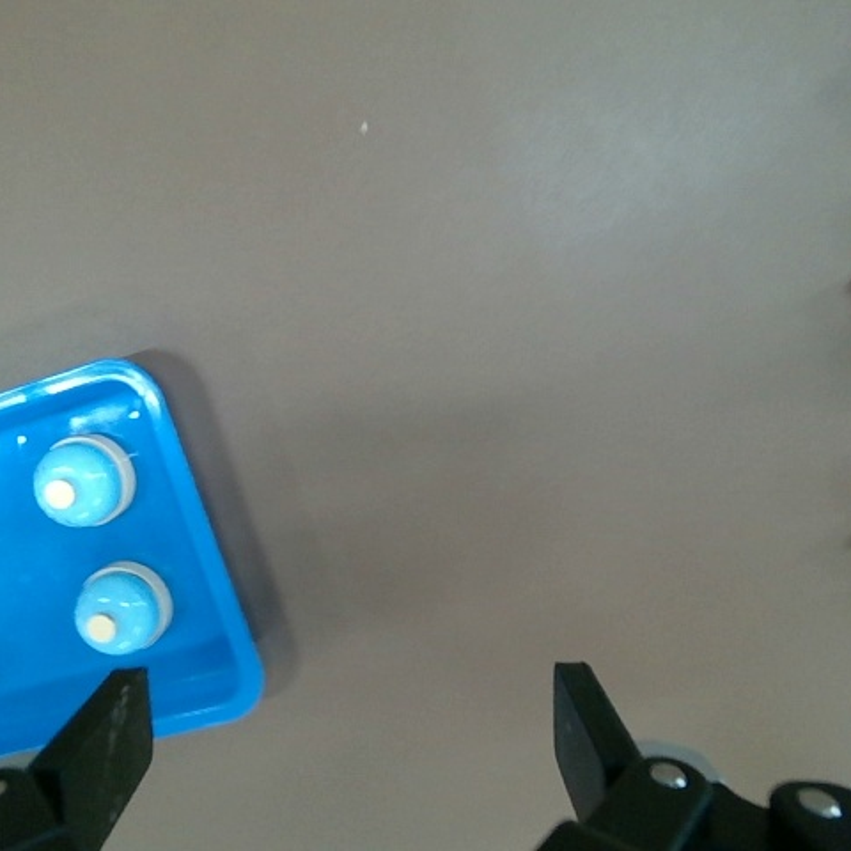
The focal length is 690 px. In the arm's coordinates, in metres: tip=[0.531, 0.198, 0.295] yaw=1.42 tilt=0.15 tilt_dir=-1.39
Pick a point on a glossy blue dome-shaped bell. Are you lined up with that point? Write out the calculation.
Glossy blue dome-shaped bell: at (84, 479)
Going straight down, the gripper lands at: (439, 444)
Error right in the picture ≈ -0.231 m
Error up in the picture ≈ -0.018 m
Picture right, in the arm's axes = (cos(yaw), sin(yaw)) = (cos(1.42), sin(1.42)) = (0.150, 0.989)
Picture up, in the arm's axes = (-sin(yaw), cos(yaw)) = (-0.989, 0.150)
Move = error right × picture right + error up × picture up = -0.231 × (0.150, 0.989) + (-0.018) × (-0.989, 0.150) = (-0.017, -0.231) m
Target = tip + move = (0.531, 0.198) + (-0.017, -0.231) = (0.514, -0.033) m
Distance to move = √((-0.017)² + (-0.231)²) = 0.232 m
Lined up (within 0.02 m)? 0.232 ≥ 0.02, so no
